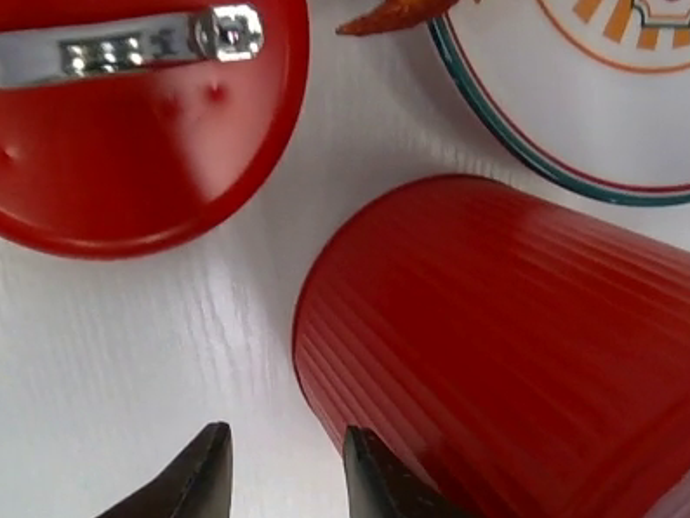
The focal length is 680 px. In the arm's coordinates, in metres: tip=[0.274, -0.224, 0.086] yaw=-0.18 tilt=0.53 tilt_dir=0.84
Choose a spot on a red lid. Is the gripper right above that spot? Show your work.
Red lid: at (127, 164)
Where the gripper would land: (224, 322)
Gap right in the image ≈ -0.027 m
Gap up in the image ≈ 0.054 m
Image right, in the arm's axes = (cos(yaw), sin(yaw)) = (cos(-0.18), sin(-0.18)) = (0.984, -0.179)
Image up, in the arm's axes = (-sin(yaw), cos(yaw)) = (0.179, 0.984)
Move = gap right · image right + gap up · image up = -0.027 · (0.984, -0.179) + 0.054 · (0.179, 0.984) = (-0.017, 0.058) m
Goal = tip + move = (0.274, -0.224) + (-0.017, 0.058) = (0.257, -0.166) m
Distance to move = √((-0.017)² + 0.058²) = 0.060 m
Lined up (within 0.02 m)? 0.060 ≥ 0.02, so no
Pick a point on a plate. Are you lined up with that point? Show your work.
Plate: at (643, 89)
Where the gripper would land: (224, 322)
Gap right in the image ≈ 0.138 m
Gap up in the image ≈ 0.071 m
Image right, in the arm's axes = (cos(yaw), sin(yaw)) = (cos(-0.18), sin(-0.18)) = (0.984, -0.179)
Image up, in the arm's axes = (-sin(yaw), cos(yaw)) = (0.179, 0.984)
Move = gap right · image right + gap up · image up = 0.138 · (0.984, -0.179) + 0.071 · (0.179, 0.984) = (0.149, 0.045) m
Goal = tip + move = (0.274, -0.224) + (0.149, 0.045) = (0.423, -0.179) m
Distance to move = √(0.149² + 0.045²) = 0.156 m
Lined up (within 0.02 m)? 0.156 ≥ 0.02, so no
